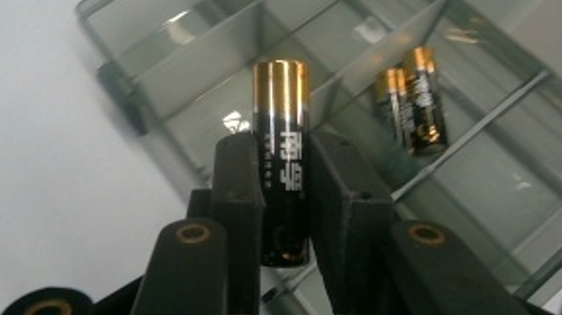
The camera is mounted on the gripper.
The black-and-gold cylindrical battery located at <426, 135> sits 17.9 cm from the camera.
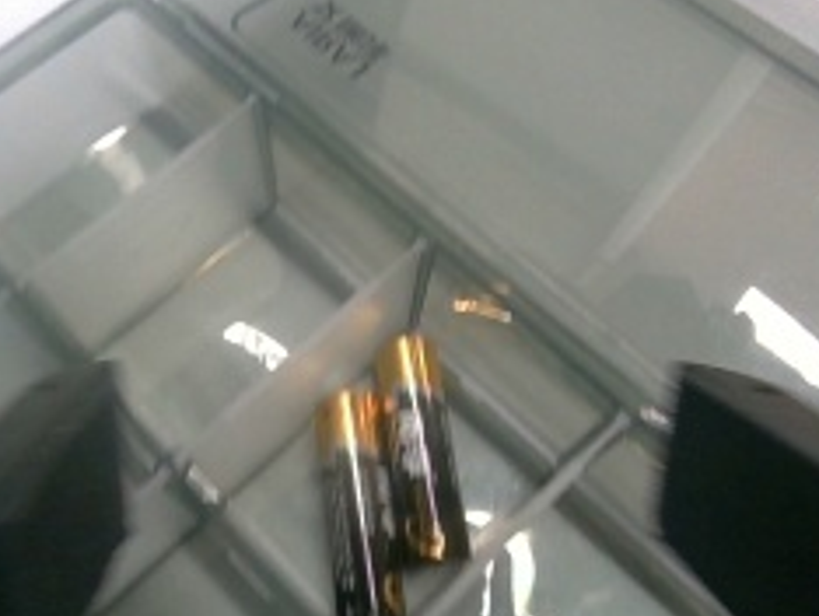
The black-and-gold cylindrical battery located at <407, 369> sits 16.3 cm from the camera.
